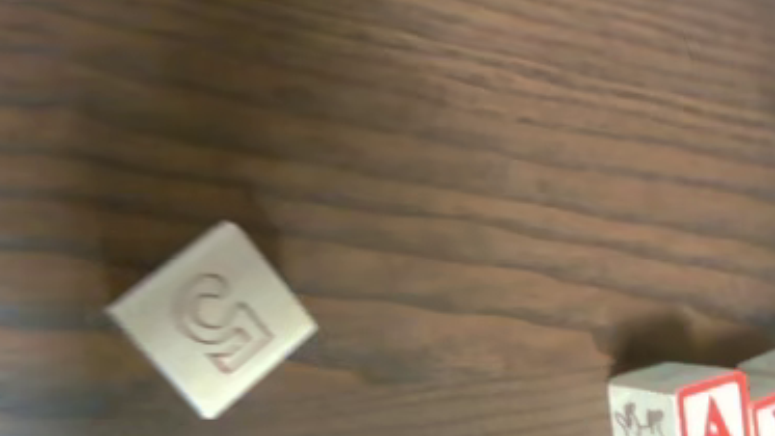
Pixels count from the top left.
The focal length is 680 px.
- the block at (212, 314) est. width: 1.2 in
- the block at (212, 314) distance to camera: 5.4 in
